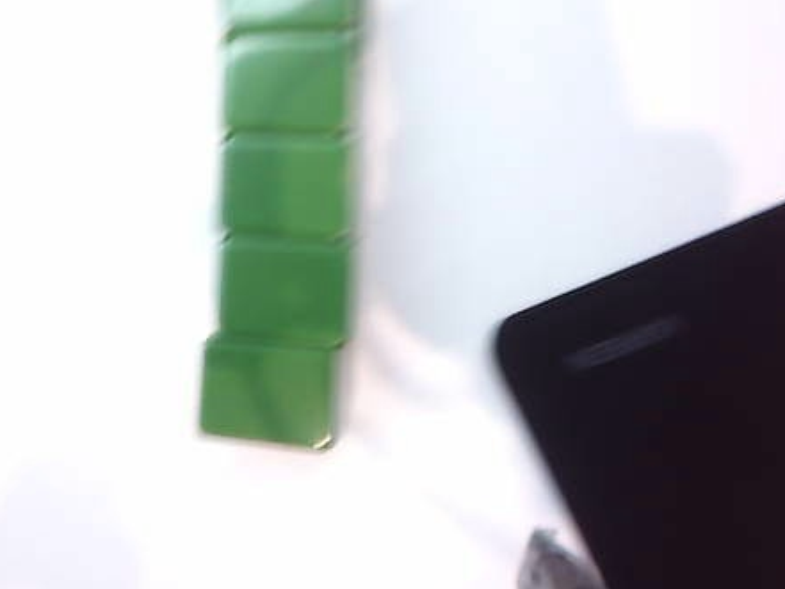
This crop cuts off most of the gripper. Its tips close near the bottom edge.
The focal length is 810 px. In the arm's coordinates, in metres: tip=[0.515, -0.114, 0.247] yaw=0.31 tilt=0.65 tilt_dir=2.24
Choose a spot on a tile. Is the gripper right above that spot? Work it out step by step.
Tile: pixel (266, 390)
Going straight down, the gripper lands at: (391, 403)
Offset right in the image ≈ -0.034 m
Offset up in the image ≈ 0.007 m
Image right, in the arm's axes = (cos(yaw), sin(yaw)) = (cos(0.31), sin(0.31)) = (0.952, 0.305)
Image up, in the arm's axes = (-sin(yaw), cos(yaw)) = (-0.305, 0.952)
Move = offset right × image right + offset up × image up = -0.034 × (0.952, 0.305) + 0.007 × (-0.305, 0.952) = (-0.035, -0.004) m
Goal = tip + move = (0.515, -0.114) + (-0.035, -0.004) = (0.480, -0.118) m
Length of the move = √((-0.035)² + (-0.004)²) = 0.035 m
Lined up (within 0.02 m)? 0.035 ≥ 0.02, so no
